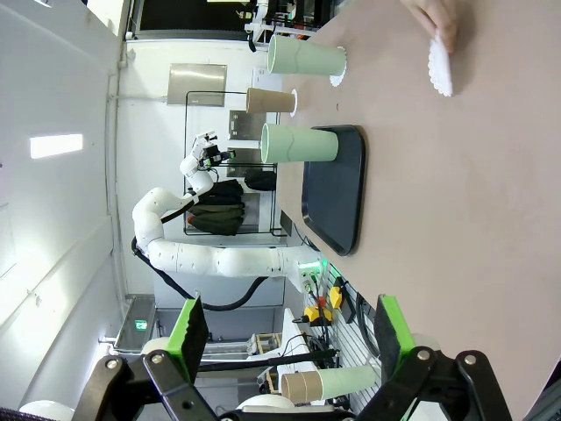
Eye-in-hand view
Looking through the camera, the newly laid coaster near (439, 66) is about 13.4 inches away.
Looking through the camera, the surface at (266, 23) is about 108.7 inches away.
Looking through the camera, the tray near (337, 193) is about 27.0 inches away.
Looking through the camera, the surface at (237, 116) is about 167.2 inches away.
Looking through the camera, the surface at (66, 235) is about 101.2 inches away.
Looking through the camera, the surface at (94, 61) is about 109.7 inches away.
